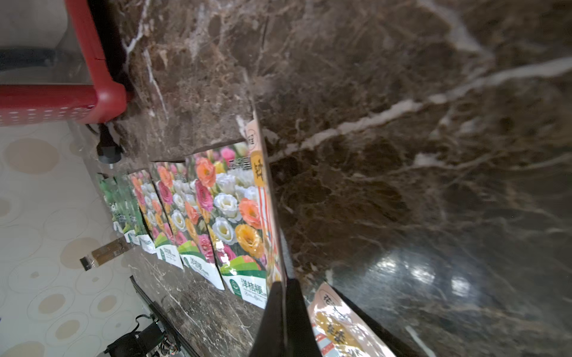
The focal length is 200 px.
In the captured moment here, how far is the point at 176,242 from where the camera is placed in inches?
13.11

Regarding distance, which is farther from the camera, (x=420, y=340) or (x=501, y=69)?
(x=420, y=340)

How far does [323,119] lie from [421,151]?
5.2 cm

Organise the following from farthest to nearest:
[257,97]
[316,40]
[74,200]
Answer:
[74,200], [257,97], [316,40]

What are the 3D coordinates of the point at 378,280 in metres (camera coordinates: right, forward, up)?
(0.060, 0.128, -0.062)

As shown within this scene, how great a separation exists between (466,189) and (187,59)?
0.215 meters

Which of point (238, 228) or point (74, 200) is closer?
point (238, 228)

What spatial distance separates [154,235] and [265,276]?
0.318 meters

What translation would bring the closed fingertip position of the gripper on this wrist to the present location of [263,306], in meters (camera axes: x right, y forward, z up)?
(-0.024, 0.130, -0.085)

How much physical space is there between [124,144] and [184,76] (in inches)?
10.04

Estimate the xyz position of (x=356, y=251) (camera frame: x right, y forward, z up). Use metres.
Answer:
(0.047, 0.131, -0.045)

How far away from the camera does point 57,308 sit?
2.247ft

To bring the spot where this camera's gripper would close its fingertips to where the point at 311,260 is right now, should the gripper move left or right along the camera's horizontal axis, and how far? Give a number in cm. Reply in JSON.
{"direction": "right", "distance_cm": 2.1}

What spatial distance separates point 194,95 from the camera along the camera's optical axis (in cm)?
18.7

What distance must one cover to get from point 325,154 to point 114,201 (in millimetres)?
637

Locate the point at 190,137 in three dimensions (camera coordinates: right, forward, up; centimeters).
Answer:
(-10.0, 21.4, 3.9)

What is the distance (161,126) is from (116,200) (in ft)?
1.339

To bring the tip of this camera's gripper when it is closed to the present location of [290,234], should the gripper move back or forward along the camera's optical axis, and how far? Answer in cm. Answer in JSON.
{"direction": "forward", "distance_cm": 6.9}

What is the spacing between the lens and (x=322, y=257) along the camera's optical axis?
0.151 metres

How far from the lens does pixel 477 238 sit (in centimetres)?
9.1

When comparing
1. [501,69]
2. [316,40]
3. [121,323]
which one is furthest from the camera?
[121,323]

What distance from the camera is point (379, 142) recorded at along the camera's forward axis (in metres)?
0.103

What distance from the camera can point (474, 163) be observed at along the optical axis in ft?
0.275

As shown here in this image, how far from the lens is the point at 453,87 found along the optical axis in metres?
0.080

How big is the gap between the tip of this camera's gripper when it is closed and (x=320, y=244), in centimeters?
5.9

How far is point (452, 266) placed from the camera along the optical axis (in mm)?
100

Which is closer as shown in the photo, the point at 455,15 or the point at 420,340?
the point at 455,15
